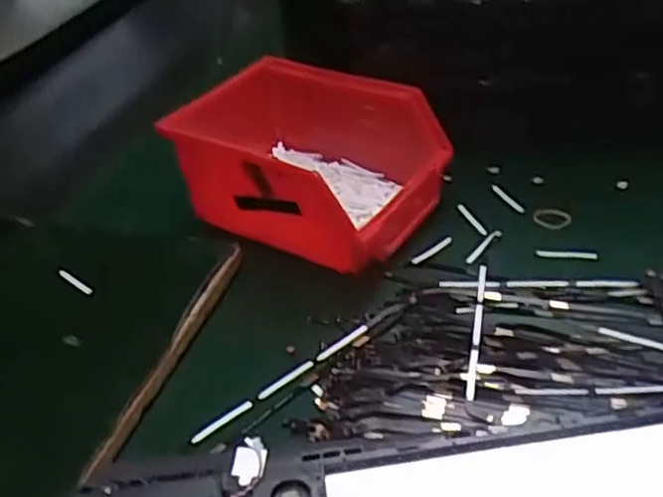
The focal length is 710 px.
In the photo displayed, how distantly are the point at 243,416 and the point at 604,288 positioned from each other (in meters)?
0.197

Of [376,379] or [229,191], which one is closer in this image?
[376,379]

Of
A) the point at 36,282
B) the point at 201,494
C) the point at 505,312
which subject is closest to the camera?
the point at 201,494

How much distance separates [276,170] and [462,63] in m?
0.151

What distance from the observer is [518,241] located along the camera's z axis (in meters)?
0.411

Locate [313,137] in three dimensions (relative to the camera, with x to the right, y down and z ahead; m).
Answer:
(-0.012, -0.075, 0.481)

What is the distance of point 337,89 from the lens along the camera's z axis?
1.473 ft

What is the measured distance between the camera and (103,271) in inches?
16.05

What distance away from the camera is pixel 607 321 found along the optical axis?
35.4 centimetres

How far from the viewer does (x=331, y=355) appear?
1.161 ft

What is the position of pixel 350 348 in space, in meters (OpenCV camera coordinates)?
(0.009, 0.050, 0.354)

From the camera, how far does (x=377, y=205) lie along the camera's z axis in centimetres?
44.0

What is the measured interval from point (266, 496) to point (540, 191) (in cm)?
33.0

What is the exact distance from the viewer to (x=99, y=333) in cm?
36.6

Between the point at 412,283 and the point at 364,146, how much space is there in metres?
0.111

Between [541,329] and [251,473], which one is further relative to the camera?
[541,329]

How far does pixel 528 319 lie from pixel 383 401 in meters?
0.093

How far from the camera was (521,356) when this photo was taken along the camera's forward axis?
0.340 meters

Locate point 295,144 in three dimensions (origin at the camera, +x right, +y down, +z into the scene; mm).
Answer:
(-25, -72, 495)

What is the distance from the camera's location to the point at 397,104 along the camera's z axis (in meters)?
0.431

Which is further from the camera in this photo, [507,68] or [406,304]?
[507,68]

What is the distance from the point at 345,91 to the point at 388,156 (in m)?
0.049

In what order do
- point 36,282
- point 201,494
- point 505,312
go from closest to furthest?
1. point 201,494
2. point 505,312
3. point 36,282
